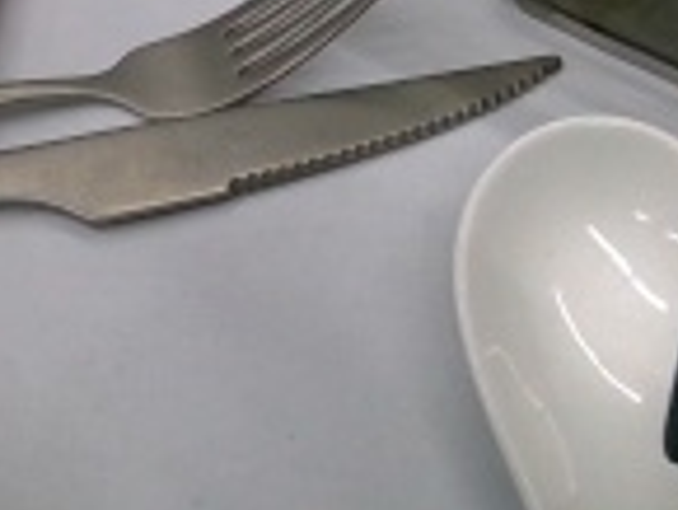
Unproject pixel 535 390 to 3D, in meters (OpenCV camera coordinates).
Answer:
(0.026, 0.019, 0.154)

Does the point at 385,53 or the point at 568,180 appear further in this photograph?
the point at 385,53

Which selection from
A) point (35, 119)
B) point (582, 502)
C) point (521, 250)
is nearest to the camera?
point (582, 502)

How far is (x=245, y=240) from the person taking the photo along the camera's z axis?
0.586 ft

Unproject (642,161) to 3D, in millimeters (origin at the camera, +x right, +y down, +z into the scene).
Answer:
(45, -15, 170)

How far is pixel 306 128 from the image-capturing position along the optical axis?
0.625 ft

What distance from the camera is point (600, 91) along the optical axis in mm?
205

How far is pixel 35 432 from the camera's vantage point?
0.505 feet

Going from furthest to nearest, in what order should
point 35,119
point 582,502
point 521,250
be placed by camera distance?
point 35,119 > point 521,250 > point 582,502

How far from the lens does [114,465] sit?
0.500ft

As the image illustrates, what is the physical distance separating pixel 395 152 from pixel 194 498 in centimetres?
7.6

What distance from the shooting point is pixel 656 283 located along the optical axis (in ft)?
0.530

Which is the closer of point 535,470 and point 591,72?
point 535,470

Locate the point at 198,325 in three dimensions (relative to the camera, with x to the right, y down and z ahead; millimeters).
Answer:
(-23, 12, 168)

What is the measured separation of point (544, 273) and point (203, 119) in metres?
0.067

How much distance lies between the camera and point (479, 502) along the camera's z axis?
155mm

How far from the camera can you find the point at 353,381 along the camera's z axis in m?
0.164

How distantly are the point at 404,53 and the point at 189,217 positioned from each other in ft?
0.191

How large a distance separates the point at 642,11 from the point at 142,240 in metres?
0.101

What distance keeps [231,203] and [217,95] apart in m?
0.025

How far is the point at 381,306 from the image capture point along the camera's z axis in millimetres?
173

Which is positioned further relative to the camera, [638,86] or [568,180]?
[638,86]

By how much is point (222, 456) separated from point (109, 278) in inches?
1.48
